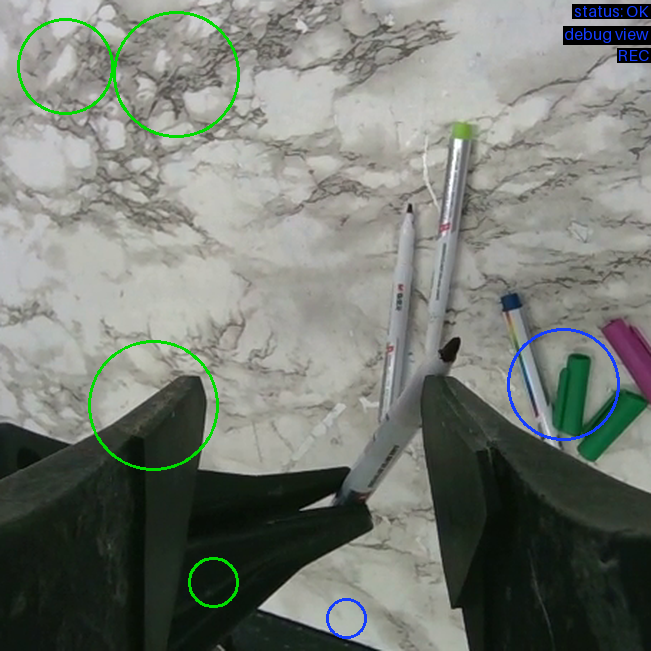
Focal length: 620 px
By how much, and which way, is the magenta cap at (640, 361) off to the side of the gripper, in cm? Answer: Right: 14.5 centimetres.
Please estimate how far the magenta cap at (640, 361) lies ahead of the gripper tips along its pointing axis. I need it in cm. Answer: Around 8.2 centimetres.
